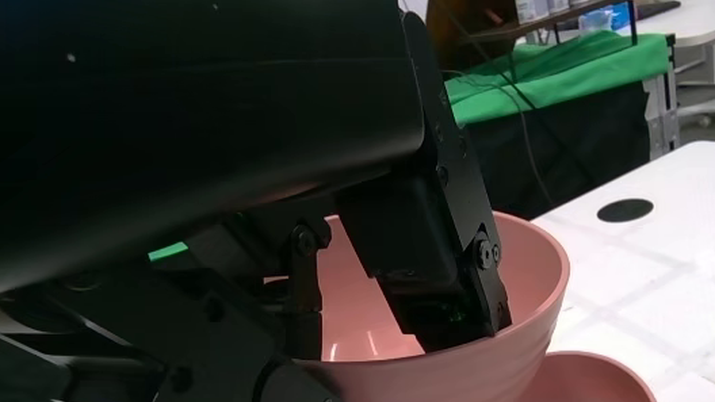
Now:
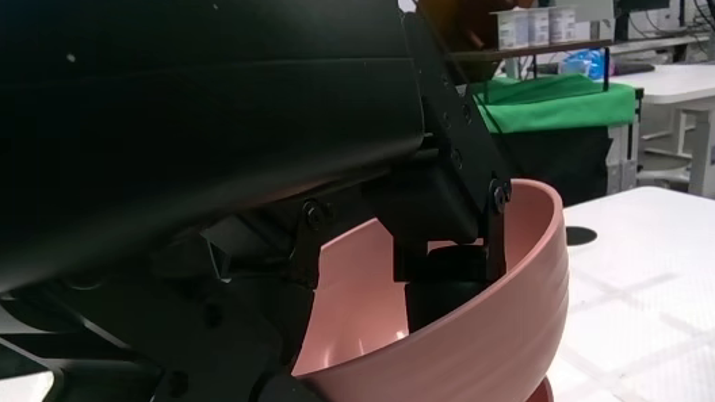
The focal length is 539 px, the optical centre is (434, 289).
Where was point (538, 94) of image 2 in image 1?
[565, 60]
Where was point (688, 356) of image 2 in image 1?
out of view
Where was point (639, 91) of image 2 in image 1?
[670, 37]
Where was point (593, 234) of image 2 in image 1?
[649, 205]
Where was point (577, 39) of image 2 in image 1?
out of view
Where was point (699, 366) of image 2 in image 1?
out of view
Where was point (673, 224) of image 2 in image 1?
out of view
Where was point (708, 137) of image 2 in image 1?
out of view
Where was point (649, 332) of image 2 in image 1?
out of view
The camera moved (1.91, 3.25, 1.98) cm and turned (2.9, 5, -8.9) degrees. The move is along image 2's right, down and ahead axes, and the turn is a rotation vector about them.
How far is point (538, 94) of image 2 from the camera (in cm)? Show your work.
In image 1: (565, 60)
Lens distortion: small
With the camera's turn undone = (565, 60) rotated by (-2.9, -5, 8.9) degrees = (545, 114)
Parallax in y = 114 - 94 = 20 px
Pixels from centre = 114 - 289 = -175 px
Depth = (focal length * move down - pixels from centre * move ahead) / parallax = (539 * 3.25 - (-175) * 1.98) / 20 = (1751.75 - (-346.5)) / 20 = 2098.25 / 20 = 104.9 cm
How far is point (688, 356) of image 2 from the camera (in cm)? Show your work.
In image 1: out of view, so can't triangulate
Estimated depth ≈ 37.5 cm
